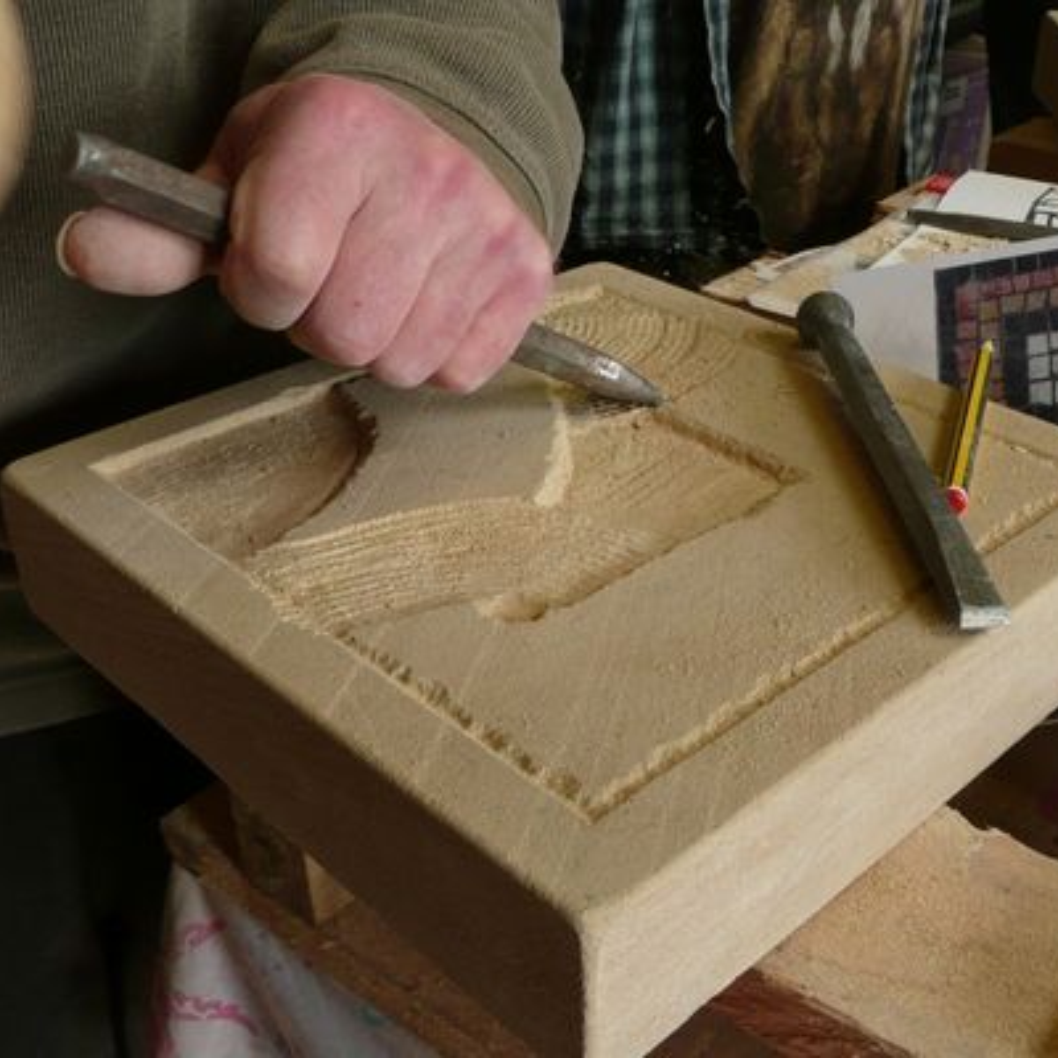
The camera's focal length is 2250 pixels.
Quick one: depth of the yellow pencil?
about 28.2 inches
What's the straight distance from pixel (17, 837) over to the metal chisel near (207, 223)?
about 13.0 inches
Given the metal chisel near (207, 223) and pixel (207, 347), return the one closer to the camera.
the metal chisel near (207, 223)
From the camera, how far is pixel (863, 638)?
about 24.7 inches
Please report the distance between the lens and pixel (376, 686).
about 24.1 inches
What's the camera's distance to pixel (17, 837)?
about 34.7 inches
